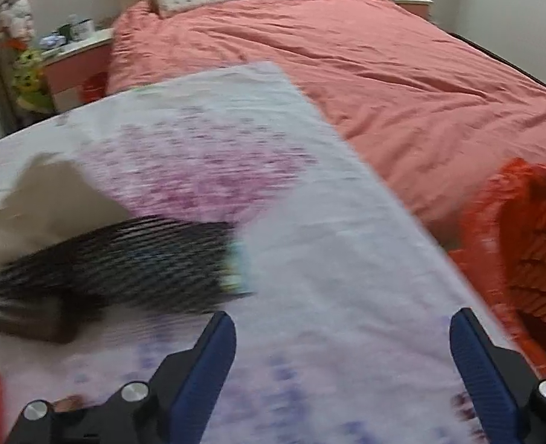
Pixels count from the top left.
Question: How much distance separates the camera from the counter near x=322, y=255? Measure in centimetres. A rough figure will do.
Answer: 22 cm

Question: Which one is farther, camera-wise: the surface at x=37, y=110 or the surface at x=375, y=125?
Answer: The surface at x=37, y=110

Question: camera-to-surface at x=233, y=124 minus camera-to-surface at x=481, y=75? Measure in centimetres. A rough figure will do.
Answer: -70 cm

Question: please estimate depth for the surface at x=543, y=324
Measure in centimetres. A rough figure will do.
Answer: 39 cm

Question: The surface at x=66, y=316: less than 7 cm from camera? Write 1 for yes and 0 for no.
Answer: 0

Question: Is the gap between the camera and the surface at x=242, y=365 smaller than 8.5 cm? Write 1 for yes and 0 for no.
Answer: 0

